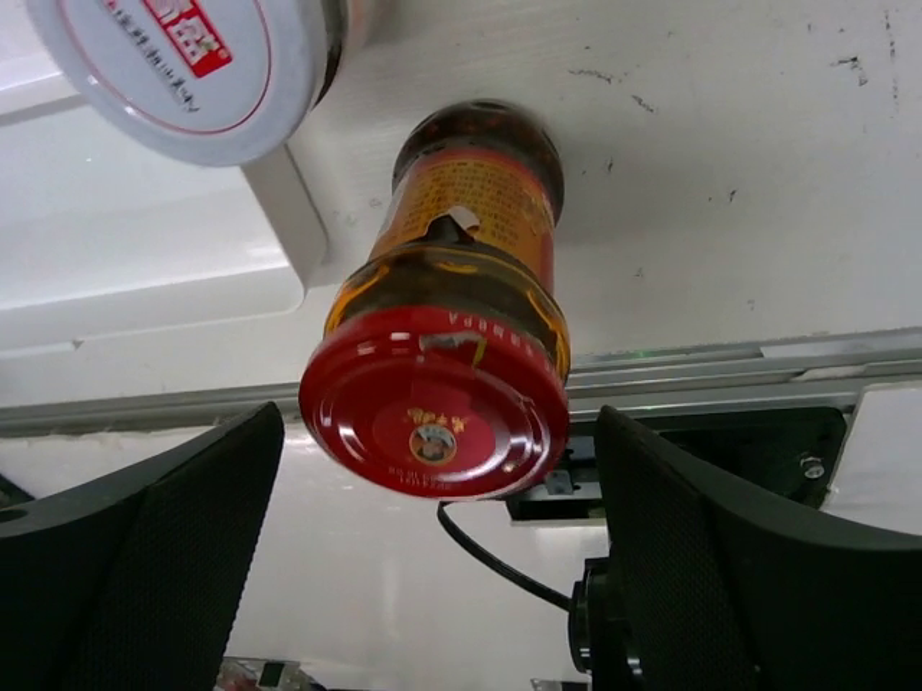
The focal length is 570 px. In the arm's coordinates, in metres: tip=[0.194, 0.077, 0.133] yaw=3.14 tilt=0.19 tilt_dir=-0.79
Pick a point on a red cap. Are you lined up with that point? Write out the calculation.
Red cap: pixel (437, 402)
Going straight down, the gripper lands at: (437, 416)
Error right in the image ≈ 0.002 m
Error up in the image ≈ 0.019 m
Image right, in the arm's axes = (cos(yaw), sin(yaw)) = (cos(3.14), sin(3.14)) = (-1.000, 0.002)
Image up, in the arm's axes = (-sin(yaw), cos(yaw)) = (-0.002, -1.000)
Move = error right × image right + error up × image up = 0.002 × (-1.000, 0.002) + 0.019 × (-0.002, -1.000) = (-0.002, -0.019) m
Target = tip + move = (0.194, 0.077) + (-0.002, -0.019) = (0.192, 0.058) m
Distance to move = √((-0.002)² + (-0.019)²) = 0.019 m
Lined up (within 0.02 m)? 0.019 < 0.02, so yes
